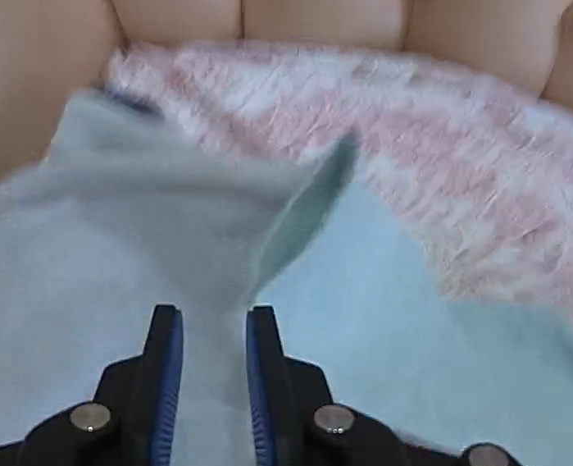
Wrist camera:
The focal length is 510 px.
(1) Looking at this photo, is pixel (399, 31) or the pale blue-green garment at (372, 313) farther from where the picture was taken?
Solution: Pixel (399, 31)
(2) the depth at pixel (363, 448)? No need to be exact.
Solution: 3 inches
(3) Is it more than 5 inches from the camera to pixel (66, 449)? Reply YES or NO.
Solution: NO
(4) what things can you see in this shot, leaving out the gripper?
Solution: Pale blue-green cloth, pink-and-white patterned fabric, padded tan panels
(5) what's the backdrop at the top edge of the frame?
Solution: Tan, padded-looking panels with vertical seams
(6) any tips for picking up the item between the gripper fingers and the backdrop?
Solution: Pinch a raised fold of the soft cloth gently and lift slowly so it doesn't snag or drag the fabric beneath it.
